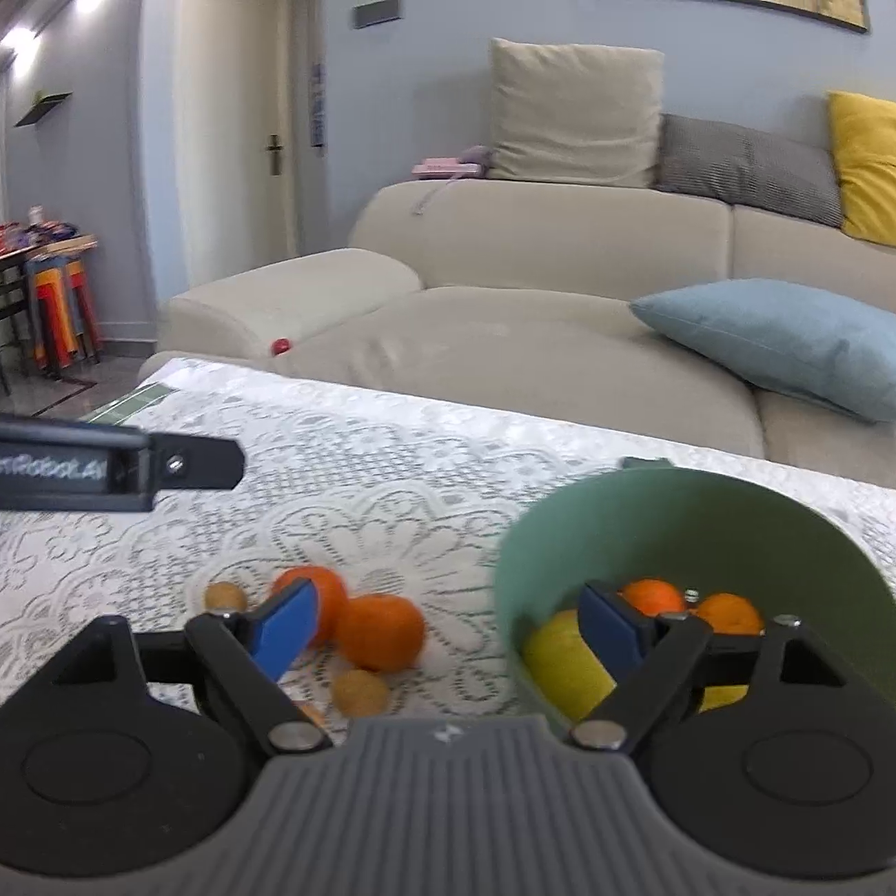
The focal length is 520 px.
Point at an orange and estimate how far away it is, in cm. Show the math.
Pixel: (382, 630)
Endpoints: (337, 625), (424, 640)
Size in pixels = √((424 - 337)² + (640 - 625)²) = 88 px
True size ≈ 4.4 cm
Depth = focal length · true size / size in pixels = 520 · 4.4 / 88 = 26.0 cm
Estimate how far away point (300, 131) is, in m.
2.47
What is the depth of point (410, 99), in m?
1.27
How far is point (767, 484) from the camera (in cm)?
40.6
